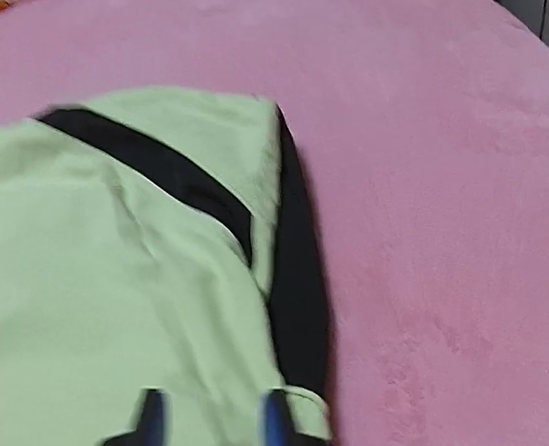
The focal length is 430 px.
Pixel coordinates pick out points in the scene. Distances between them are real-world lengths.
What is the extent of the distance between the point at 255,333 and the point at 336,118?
0.219 m

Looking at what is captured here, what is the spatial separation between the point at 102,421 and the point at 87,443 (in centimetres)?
1.4

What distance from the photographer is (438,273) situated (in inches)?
9.26

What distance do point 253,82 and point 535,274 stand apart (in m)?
0.301

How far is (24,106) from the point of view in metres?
0.479

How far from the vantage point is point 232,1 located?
59.8 cm

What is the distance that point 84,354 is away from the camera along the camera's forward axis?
199 millimetres

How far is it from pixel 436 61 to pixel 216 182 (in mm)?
284

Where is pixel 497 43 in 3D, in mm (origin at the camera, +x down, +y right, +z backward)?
(-213, 261, -420)

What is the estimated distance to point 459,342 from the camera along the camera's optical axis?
0.205m

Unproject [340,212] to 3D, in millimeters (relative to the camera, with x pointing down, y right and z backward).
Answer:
(-7, 43, -277)

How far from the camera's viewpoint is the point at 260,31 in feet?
1.627

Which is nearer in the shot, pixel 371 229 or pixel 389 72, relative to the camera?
pixel 371 229

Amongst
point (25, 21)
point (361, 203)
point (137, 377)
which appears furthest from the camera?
point (25, 21)

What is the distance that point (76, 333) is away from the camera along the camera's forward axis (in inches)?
8.13

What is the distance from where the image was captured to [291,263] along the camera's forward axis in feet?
0.726

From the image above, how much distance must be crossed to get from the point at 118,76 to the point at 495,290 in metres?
0.456

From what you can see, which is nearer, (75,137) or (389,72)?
(75,137)

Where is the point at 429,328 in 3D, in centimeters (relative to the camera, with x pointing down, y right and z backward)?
(5.3, 8.3, -21.3)

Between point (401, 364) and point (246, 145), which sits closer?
point (401, 364)

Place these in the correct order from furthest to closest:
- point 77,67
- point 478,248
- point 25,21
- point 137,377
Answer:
point 25,21 > point 77,67 > point 478,248 > point 137,377

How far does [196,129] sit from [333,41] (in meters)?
0.247

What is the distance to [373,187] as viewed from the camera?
0.947 feet
